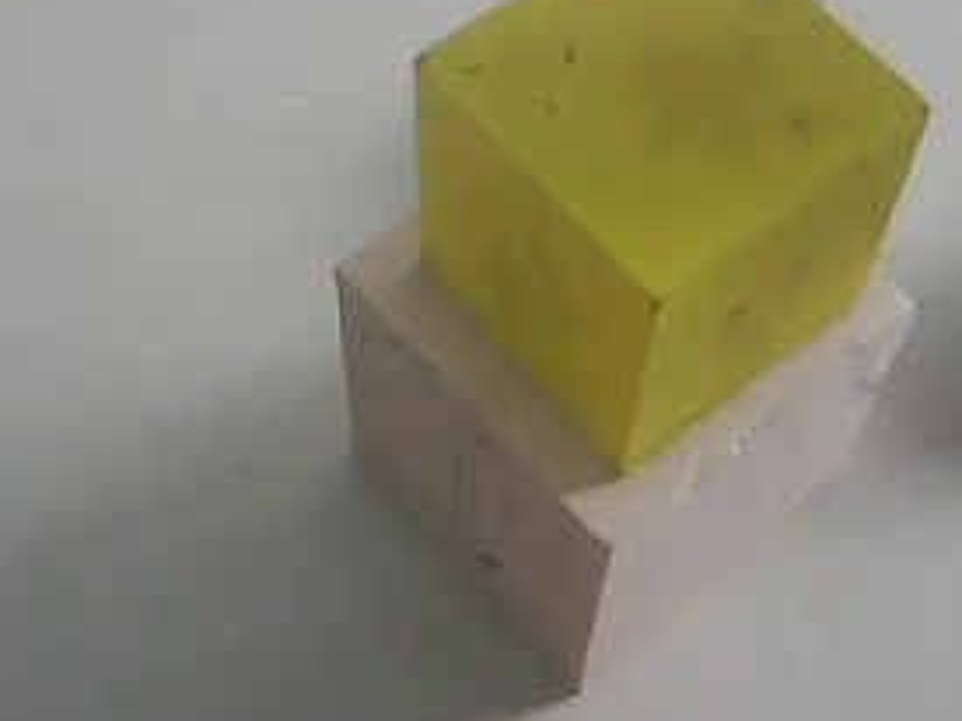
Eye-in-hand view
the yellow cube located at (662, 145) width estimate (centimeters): 8.0
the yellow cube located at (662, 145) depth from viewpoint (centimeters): 26.4
